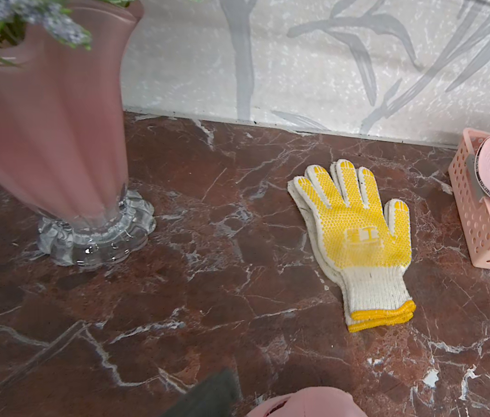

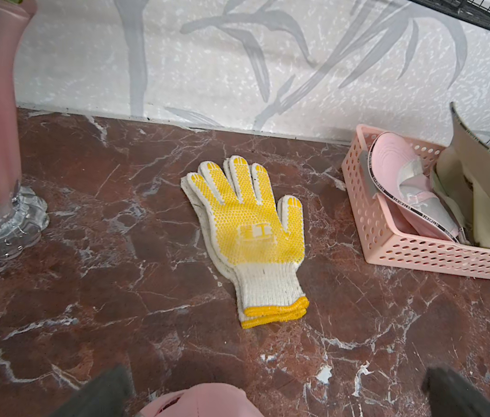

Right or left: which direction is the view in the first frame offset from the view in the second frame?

left

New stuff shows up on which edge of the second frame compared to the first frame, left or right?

right

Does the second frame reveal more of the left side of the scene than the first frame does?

no

